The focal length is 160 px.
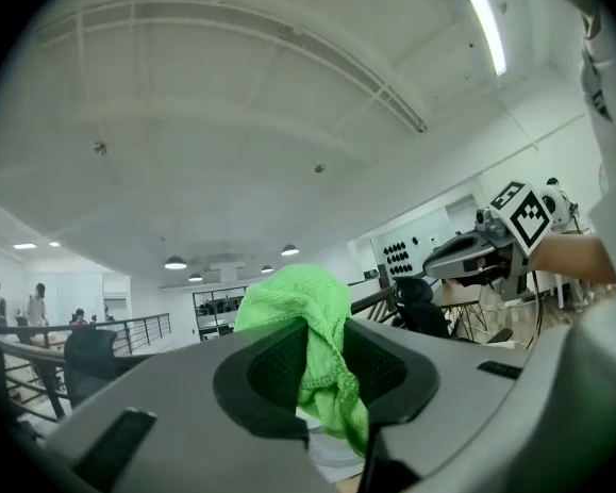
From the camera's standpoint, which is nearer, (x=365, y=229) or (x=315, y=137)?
(x=315, y=137)

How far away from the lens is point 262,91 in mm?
1600

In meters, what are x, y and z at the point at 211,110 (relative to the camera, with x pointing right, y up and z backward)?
(-1.434, 1.916, -1.682)

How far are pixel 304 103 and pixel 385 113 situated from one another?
1415mm

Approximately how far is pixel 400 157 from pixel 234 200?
395.6 cm

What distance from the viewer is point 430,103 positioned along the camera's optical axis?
160.4cm

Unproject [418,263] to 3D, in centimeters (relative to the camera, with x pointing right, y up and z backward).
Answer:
(345.6, -57.8, -438.5)

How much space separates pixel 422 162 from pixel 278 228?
14.851 feet

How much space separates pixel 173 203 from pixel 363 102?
4477 millimetres

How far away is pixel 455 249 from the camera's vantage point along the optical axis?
0.654ft

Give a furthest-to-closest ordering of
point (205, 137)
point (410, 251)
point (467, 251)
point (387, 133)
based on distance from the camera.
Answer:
point (410, 251), point (387, 133), point (205, 137), point (467, 251)

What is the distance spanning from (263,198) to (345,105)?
2808mm

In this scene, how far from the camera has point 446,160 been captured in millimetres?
2010

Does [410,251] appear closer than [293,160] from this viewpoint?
No

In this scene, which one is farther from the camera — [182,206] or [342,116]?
[182,206]

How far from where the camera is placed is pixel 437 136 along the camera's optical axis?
2.02 m

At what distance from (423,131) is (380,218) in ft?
6.70

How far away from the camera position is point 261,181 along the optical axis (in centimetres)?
339.4

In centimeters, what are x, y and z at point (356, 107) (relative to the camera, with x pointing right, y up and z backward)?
(75.1, 223.4, -197.5)

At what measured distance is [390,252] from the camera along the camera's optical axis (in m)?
5.16

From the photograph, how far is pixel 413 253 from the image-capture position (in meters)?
4.51

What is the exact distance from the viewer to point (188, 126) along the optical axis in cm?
179.3

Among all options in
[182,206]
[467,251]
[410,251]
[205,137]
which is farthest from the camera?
[410,251]
